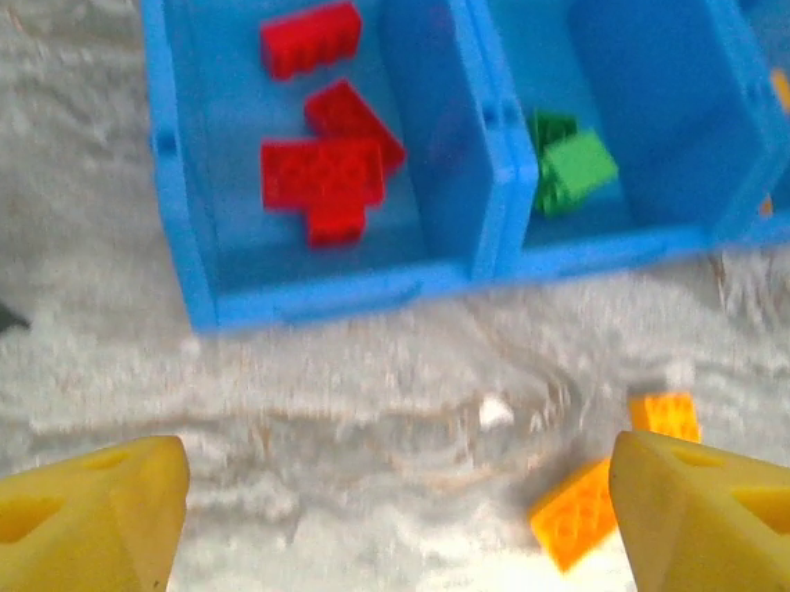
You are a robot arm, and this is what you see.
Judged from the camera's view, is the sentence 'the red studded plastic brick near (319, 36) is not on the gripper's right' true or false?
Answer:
true
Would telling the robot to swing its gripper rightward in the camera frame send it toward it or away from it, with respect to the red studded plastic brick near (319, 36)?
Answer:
away from it
